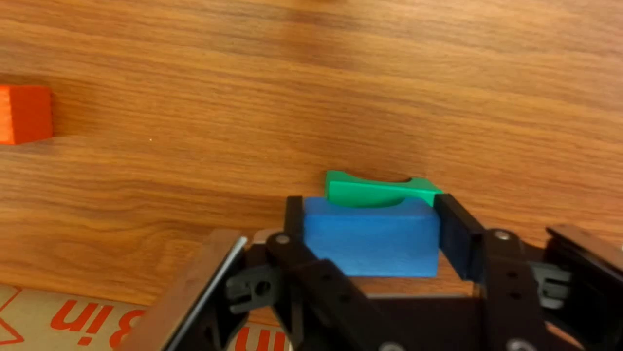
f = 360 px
Point 276,160 sits deeper in the scene than the blue block located at 379,239, by 0.069 m.
Point 26,155 sits 0.226 m from the camera.
Measured from the camera, the farther of point 174,233 and point 324,35 is point 174,233.
The camera is separated from point 143,88 by 0.215 m.
Taking depth into account, the blue block located at 379,239 and point 143,88 are 0.164 m apart.
Point 19,330 appears at a camera distance of 0.235 m.
